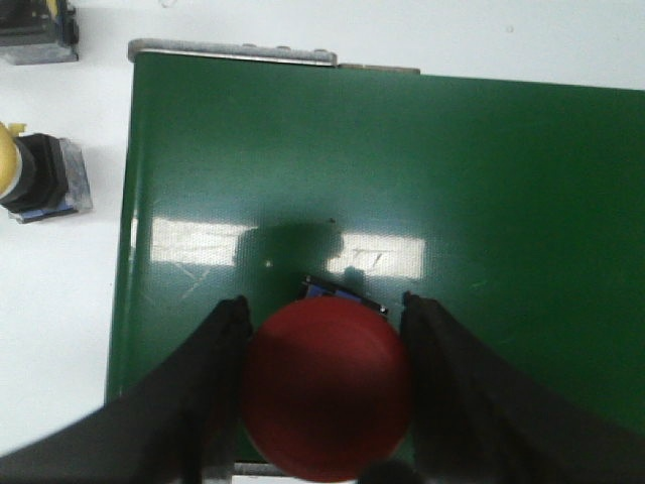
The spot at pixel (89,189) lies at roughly 25.0 centimeters from the camera.
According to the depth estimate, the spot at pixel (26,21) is 21.8 centimeters from the camera.
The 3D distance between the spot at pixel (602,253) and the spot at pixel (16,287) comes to 26.4 centimeters.
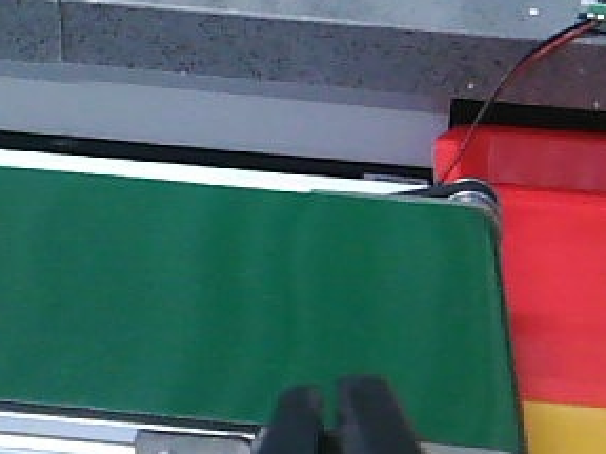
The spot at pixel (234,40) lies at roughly 56.6 centimeters from the camera.
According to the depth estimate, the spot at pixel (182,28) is 56.7 centimeters from the camera.
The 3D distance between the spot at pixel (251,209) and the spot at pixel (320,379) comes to 11.2 centimeters.
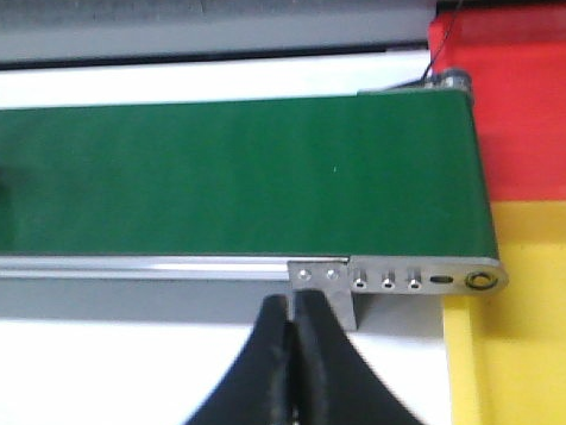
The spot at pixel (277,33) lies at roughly 57.3 centimeters from the camera.
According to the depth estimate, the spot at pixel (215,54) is 60.4 centimeters from the camera.
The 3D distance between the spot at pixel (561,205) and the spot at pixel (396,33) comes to 26.3 centimeters.
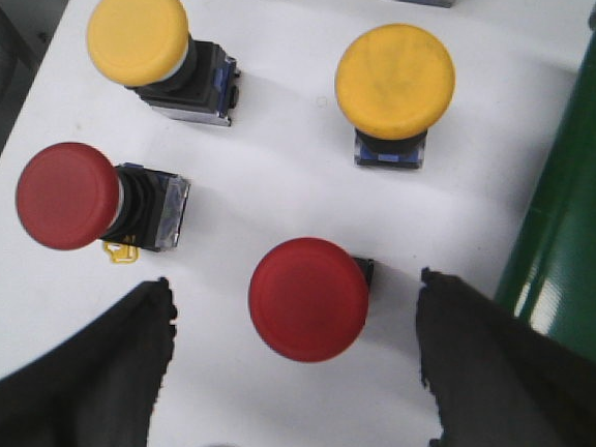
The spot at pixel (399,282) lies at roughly 23.0 centimeters from the camera.
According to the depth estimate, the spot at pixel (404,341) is 22.8 centimeters from the camera.
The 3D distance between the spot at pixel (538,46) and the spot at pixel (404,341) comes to 14.5 centimeters.
